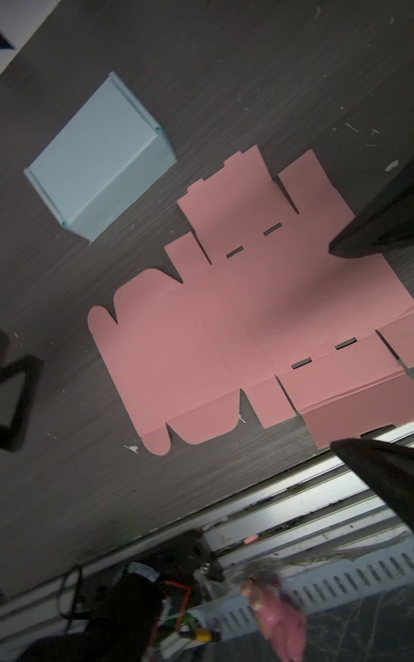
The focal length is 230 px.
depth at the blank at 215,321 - 275 millimeters.
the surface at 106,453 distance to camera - 315 millimeters.
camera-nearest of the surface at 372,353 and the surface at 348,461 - The surface at 348,461.
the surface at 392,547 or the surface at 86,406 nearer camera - The surface at 392,547.
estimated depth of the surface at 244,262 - 266 millimeters.
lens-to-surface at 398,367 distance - 227 millimeters.
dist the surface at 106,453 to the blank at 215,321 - 225 millimeters.
